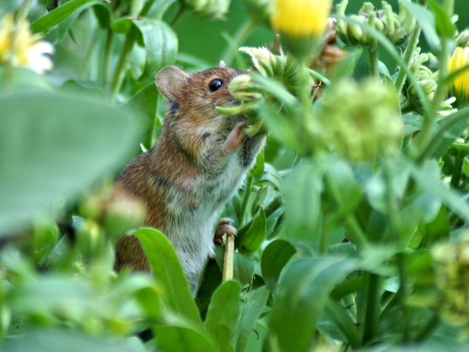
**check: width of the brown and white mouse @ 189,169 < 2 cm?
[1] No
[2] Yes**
1

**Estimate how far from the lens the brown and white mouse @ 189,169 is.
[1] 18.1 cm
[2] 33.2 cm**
2

